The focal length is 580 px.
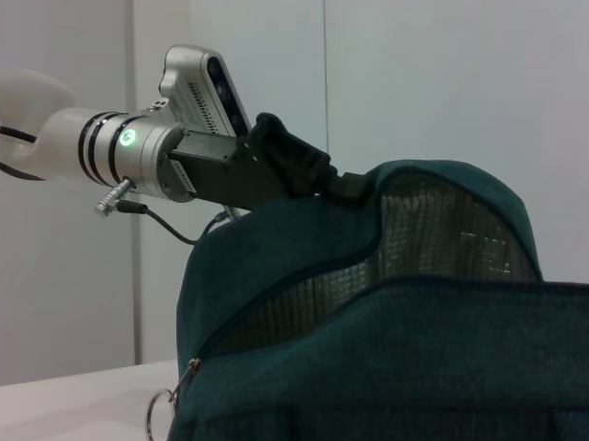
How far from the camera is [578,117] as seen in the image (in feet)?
1.60

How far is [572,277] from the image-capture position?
500mm

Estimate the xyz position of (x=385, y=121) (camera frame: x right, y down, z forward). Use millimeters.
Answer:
(104, -112, 660)

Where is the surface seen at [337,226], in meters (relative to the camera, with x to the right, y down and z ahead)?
(0.025, 0.003, 0.331)

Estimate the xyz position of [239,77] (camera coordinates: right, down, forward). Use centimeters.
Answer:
(-8.4, -22.1, 90.0)

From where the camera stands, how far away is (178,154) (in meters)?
0.41

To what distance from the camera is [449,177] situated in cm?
31.9

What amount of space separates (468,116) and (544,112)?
0.08m

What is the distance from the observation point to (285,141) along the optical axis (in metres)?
0.36

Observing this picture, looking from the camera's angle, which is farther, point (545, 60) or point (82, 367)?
point (82, 367)

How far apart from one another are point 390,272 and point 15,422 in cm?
48.8

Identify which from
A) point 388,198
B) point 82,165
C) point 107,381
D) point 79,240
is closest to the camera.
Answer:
point 388,198

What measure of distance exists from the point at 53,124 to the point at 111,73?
86.8 centimetres

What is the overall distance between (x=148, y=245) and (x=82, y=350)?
0.29m

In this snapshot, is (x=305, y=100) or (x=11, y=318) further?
(x=11, y=318)

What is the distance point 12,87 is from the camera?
20.33 inches

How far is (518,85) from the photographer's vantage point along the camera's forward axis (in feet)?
1.73

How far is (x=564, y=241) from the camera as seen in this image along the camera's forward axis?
1.648 ft

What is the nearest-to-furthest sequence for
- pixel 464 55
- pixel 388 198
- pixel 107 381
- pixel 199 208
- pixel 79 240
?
pixel 388 198, pixel 464 55, pixel 107 381, pixel 199 208, pixel 79 240

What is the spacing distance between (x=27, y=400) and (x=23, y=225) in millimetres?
646

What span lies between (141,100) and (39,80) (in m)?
0.72

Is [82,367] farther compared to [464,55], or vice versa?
[82,367]

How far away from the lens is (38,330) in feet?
4.10
